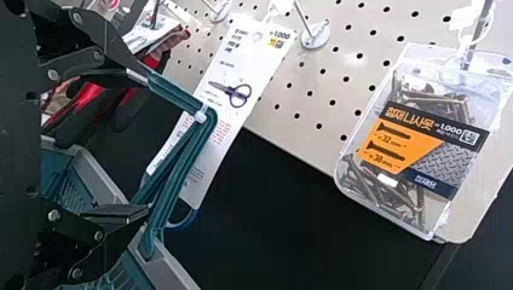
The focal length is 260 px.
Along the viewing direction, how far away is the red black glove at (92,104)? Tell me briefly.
10.9 in.
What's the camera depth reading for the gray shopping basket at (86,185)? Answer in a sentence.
It's about 10.3 in away.
